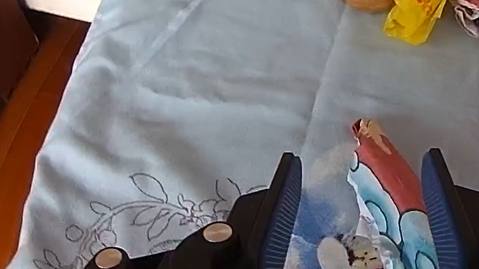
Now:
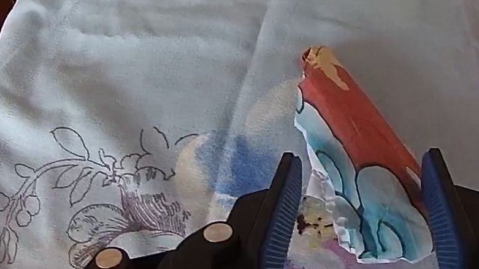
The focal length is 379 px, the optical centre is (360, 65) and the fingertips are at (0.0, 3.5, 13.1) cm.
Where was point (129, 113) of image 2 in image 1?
[204, 166]
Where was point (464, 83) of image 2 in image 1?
[478, 147]
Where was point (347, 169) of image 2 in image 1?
[392, 214]
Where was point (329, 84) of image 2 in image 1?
[378, 149]
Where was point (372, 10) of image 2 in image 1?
[405, 88]
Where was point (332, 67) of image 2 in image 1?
[379, 136]
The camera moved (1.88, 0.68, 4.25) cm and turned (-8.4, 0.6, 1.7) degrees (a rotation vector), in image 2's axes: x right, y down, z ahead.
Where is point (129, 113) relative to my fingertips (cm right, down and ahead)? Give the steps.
Match in image 1: (204, 166)
Lens distortion: too large to triangulate
Depth ≈ 13.9 cm
Right of the camera ≈ -9.9 cm
Down from the camera ≈ 2.1 cm
From the fingertips = (right, down, depth) - fingertips = (-9.9, 2.1, 13.9) - (0.0, 3.5, 13.1) = (-9.9, -1.4, 0.8) cm
Between the fingers? no
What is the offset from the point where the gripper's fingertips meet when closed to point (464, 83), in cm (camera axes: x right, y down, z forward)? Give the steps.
Match in image 1: (478, 147)
Lens distortion: small
Corrected for the turn = (478, 147) rotated by (8.4, -0.6, -1.7) degrees = (473, 87)
Shift in x = 473 - 464 = 9 px, too small to triangulate
Depth ≈ 17.5 cm
Right of the camera = (x - centre x) * depth / focal length = (464 - 360) * 17.5 / 379 = 4.8 cm
Down from the camera = (y - centre y) * depth / focal length = (83 - 65) * 17.5 / 379 = 0.8 cm
From the fingertips = (right, down, depth) - fingertips = (4.8, 0.8, 17.5) - (0.0, 3.5, 13.1) = (4.8, -2.7, 4.4) cm
Between the fingers? no
